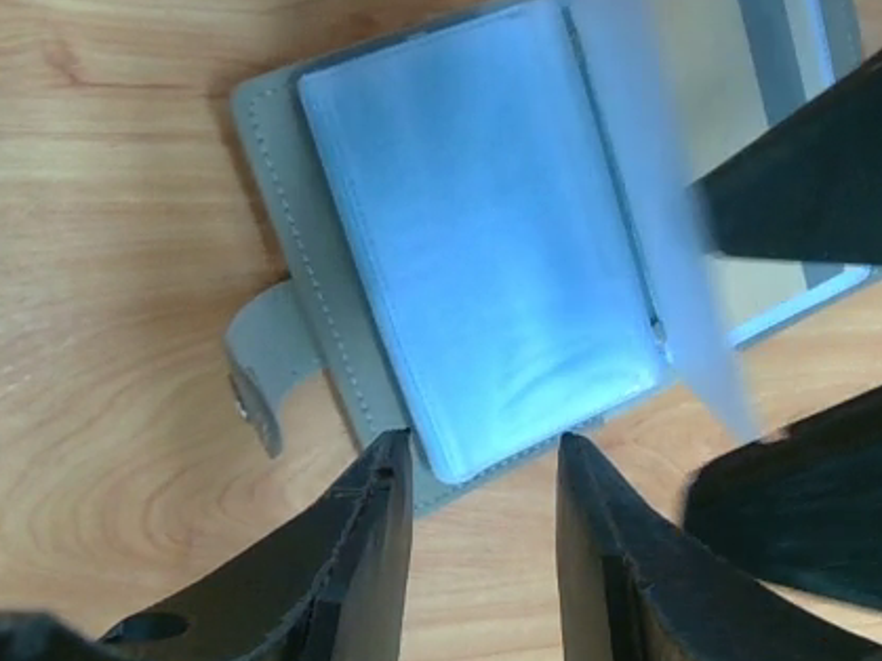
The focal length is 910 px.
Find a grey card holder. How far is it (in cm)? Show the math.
Position in the image: (476, 154)
Edge pixels: (499, 1), (596, 422)
Span in pixels = √((596 − 499)² + (422 − 1)²) = 432 px
Physical span ≈ 9.8 cm
Depth = focal length × physical span ÷ span in pixels = 910 × 9.8 ÷ 432 = 20.6 cm
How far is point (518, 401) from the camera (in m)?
0.210
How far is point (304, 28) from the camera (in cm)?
18.9
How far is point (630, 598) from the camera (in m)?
0.083
